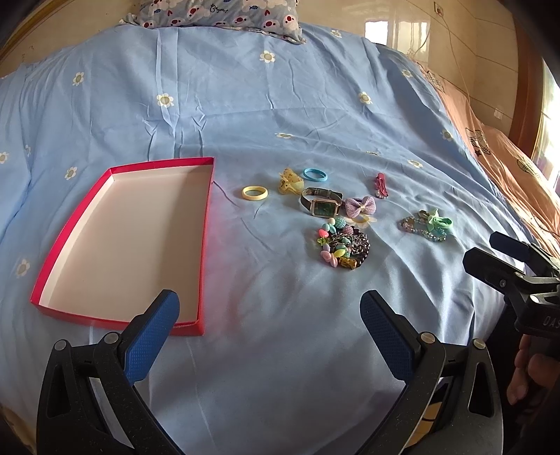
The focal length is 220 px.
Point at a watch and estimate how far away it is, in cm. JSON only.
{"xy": [321, 207], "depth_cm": 27.4}
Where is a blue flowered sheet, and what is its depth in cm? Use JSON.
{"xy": [286, 372], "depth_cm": 13.2}
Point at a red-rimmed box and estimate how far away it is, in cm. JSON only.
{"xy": [133, 240], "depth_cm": 23.0}
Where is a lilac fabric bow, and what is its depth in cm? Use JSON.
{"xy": [352, 206], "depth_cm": 28.0}
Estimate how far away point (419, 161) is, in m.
0.45
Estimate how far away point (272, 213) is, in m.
0.28
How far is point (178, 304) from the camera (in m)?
0.10
